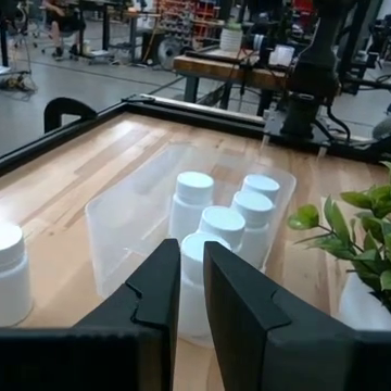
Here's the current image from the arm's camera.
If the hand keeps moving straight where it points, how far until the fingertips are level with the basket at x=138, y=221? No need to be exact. Close to 0.27 metres.
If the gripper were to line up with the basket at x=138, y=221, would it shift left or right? For the basket at x=138, y=221, it's left.
